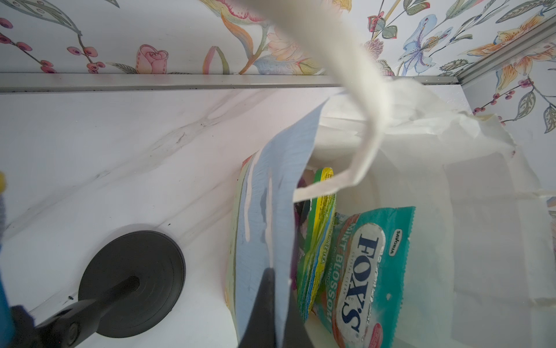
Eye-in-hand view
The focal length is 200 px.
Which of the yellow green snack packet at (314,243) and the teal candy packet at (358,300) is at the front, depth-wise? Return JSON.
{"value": "teal candy packet"}
